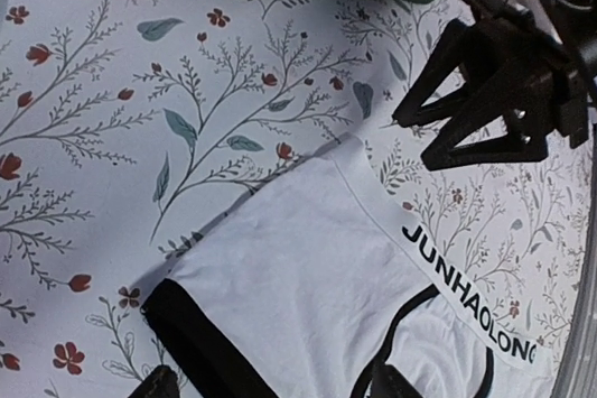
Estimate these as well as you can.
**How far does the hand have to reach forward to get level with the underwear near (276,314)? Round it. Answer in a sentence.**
To be level with the underwear near (276,314), the gripper must still advance 10 centimeters.

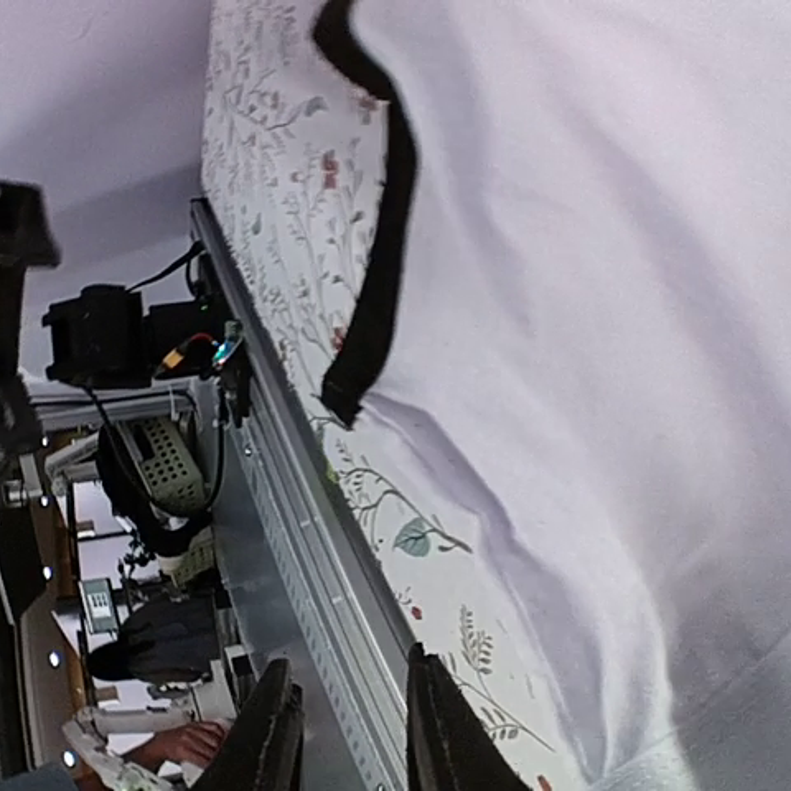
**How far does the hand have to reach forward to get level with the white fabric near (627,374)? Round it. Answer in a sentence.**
To be level with the white fabric near (627,374), the gripper must still advance 3 centimeters.

